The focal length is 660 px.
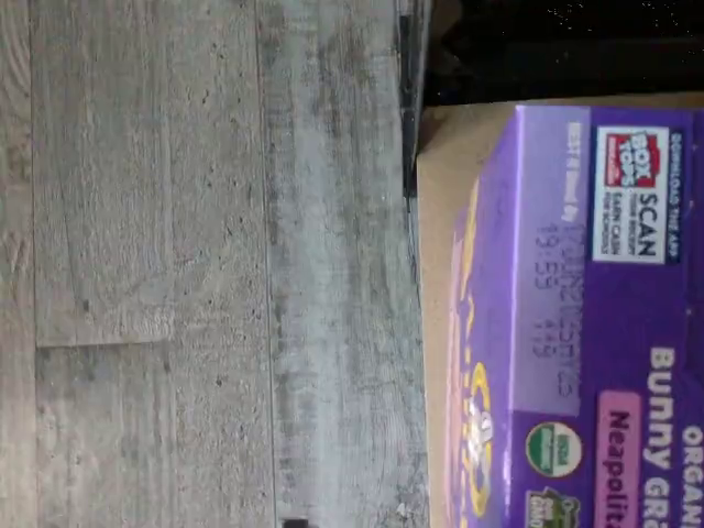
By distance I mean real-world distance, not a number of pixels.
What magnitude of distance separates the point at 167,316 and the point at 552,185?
319 mm

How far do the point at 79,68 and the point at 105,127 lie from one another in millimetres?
40

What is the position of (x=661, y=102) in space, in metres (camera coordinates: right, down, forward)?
(0.143, -0.082, 0.318)

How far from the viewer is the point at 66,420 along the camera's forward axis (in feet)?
1.31

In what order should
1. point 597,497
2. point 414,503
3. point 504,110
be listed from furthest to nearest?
point 414,503, point 504,110, point 597,497

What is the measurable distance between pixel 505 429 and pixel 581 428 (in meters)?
0.01

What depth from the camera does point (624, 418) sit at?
118mm

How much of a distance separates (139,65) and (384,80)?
0.15 m

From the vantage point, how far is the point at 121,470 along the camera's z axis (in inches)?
15.55

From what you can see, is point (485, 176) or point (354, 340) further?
point (354, 340)

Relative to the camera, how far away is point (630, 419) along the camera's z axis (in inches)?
4.65

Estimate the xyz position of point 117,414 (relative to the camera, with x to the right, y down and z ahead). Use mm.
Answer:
(-145, 82, 397)

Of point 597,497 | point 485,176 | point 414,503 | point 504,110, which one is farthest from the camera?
point 414,503

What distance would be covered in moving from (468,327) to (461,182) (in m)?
0.15

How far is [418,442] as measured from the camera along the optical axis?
391mm

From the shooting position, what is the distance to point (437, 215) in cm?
32.4

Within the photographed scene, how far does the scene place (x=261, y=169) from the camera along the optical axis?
0.40 meters

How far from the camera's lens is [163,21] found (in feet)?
1.35

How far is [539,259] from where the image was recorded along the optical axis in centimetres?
12.2

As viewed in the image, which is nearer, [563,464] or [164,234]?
[563,464]

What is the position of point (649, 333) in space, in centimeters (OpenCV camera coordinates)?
(5.1, 1.0, 11.9)

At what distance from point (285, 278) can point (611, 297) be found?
0.964ft

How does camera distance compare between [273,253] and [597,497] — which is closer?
[597,497]
